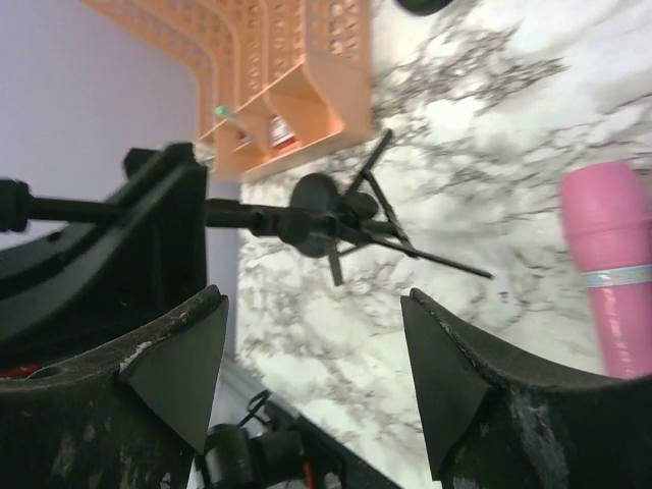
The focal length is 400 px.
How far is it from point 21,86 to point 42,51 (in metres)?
0.06

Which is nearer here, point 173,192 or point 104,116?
point 173,192

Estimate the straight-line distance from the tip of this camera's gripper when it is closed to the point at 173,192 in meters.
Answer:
0.09

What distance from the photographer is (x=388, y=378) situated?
41.4 cm

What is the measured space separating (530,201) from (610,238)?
0.09 metres

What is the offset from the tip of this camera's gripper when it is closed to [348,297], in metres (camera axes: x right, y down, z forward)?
(0.029, 0.040, 0.320)

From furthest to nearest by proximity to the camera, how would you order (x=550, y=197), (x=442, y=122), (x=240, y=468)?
(x=240, y=468) > (x=442, y=122) > (x=550, y=197)

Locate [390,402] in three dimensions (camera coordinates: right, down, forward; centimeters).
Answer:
(6.4, 16.1, 41.2)

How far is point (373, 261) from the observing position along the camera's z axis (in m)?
0.43

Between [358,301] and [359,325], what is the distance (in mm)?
28

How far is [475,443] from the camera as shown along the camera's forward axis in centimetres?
7.7

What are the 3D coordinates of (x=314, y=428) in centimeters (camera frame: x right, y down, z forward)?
(-2.0, 23.9, 52.4)

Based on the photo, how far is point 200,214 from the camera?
0.20 meters

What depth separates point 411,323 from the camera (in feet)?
0.45

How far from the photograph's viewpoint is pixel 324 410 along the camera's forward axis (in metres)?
0.51

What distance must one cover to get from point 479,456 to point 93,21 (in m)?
0.79

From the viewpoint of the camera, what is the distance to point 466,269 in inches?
13.39

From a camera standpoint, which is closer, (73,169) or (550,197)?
(550,197)

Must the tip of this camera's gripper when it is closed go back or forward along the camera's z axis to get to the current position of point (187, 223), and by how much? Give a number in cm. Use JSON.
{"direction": "forward", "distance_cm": 4.7}

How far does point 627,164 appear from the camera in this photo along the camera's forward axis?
0.733 feet

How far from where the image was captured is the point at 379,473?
1.389 ft

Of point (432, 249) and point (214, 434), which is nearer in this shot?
point (432, 249)

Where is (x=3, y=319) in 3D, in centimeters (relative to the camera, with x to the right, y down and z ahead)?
(-14.0, 3.1, 17.0)

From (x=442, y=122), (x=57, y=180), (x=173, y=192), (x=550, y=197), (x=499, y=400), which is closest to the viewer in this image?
(x=499, y=400)

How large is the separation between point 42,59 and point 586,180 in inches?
28.41

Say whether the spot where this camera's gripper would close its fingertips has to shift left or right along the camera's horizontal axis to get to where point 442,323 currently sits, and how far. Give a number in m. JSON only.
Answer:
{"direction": "right", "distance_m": 0.036}

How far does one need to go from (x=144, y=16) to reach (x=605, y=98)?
0.63 metres
